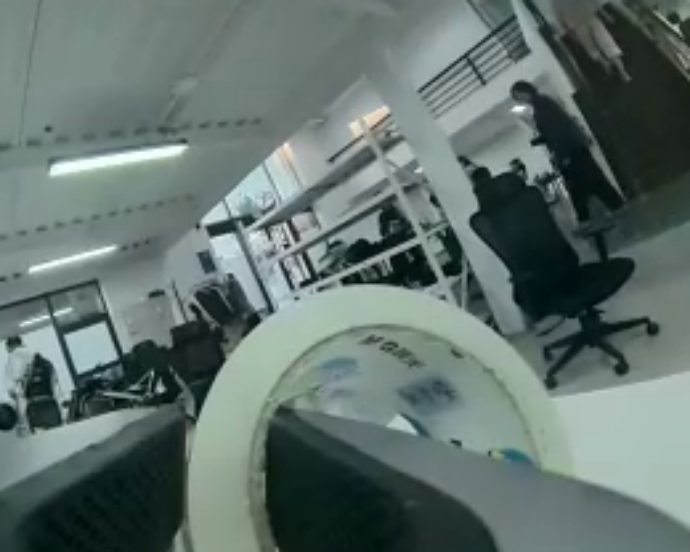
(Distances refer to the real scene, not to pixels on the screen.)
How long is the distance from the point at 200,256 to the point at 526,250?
3971 mm

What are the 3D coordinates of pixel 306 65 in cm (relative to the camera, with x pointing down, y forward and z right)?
(-195.0, 341.0, -28.6)

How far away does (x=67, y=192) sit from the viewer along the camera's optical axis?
3275 mm

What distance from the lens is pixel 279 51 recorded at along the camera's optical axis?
2954 millimetres

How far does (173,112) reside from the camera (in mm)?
2989

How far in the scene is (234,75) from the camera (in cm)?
294.7

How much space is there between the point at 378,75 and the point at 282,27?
0.999 metres

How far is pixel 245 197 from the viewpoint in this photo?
4.982m

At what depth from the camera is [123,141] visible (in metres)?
2.859

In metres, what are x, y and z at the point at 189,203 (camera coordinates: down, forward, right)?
(-0.879, 4.592, -1.884)

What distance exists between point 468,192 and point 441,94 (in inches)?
207.38

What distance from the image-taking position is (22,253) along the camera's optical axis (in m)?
3.643

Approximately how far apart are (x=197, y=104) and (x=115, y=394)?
2.486 metres

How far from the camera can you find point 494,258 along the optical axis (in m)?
3.122

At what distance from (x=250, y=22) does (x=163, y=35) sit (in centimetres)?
66.5

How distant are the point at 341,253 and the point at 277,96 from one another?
168.8 centimetres

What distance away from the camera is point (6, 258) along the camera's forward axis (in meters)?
3.564

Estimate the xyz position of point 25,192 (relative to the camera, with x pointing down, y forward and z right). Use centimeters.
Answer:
(-69.4, 280.7, -285.8)
